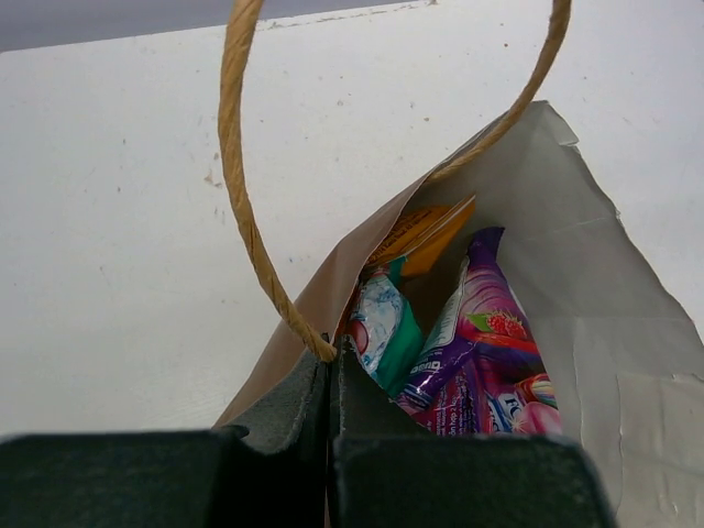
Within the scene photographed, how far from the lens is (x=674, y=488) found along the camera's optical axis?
0.192 meters

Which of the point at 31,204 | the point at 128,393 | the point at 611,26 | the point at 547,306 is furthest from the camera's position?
the point at 611,26

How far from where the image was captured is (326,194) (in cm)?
47.2

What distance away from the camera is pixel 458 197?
219 mm

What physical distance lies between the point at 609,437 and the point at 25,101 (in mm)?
631

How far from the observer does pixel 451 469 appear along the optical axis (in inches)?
1.27

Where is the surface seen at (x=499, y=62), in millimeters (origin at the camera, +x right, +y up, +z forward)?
(191, 279, 578)

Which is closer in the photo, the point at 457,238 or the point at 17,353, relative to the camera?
the point at 457,238

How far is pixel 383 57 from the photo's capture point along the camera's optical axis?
55.9 centimetres

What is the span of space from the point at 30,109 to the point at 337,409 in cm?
57.0

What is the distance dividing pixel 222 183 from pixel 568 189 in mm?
370

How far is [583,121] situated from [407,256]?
0.475 m

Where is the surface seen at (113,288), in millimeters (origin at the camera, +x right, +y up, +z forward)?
(-235, -20, 408)

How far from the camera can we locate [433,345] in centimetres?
18.9

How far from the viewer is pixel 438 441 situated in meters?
0.034

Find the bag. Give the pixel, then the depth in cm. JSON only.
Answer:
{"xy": [616, 309], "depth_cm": 20.1}

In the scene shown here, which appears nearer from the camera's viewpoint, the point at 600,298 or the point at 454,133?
the point at 600,298

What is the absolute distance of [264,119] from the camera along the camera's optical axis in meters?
0.501

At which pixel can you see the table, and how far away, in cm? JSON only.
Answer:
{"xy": [111, 220], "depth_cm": 43.4}
